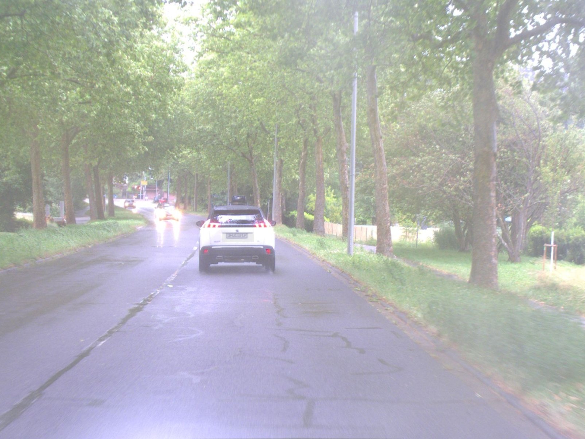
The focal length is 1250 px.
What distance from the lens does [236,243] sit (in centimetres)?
2755

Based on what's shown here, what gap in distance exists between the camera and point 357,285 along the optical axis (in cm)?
2615

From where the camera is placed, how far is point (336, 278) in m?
28.5

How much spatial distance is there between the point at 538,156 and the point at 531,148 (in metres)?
6.39

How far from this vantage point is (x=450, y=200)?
230 ft

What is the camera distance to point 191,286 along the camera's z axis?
24.9m

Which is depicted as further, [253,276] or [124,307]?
[253,276]

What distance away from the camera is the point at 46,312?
18133 mm

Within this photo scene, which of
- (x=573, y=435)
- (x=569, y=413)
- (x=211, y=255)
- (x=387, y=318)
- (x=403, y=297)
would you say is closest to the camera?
(x=573, y=435)

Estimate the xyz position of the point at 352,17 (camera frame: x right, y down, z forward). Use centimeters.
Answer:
(139, -467, 2907)

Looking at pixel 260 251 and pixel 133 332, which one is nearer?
pixel 133 332

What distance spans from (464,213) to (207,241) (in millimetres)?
43587

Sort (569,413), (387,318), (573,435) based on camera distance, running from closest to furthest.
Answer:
(573,435)
(569,413)
(387,318)

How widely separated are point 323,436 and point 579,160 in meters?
57.4

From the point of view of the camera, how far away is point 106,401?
9990 mm

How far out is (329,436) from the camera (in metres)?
8.61

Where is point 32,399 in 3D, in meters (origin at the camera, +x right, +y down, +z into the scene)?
(-2.07, 1.43, 10.00)

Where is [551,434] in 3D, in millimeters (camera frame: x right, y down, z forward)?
(1799, 1479, 8692)

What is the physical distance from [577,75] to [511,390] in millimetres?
18448

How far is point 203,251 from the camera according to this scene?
27.6m

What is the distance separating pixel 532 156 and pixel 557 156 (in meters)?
2.36

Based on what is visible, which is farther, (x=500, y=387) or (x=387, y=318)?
(x=387, y=318)

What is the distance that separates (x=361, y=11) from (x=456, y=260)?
141ft
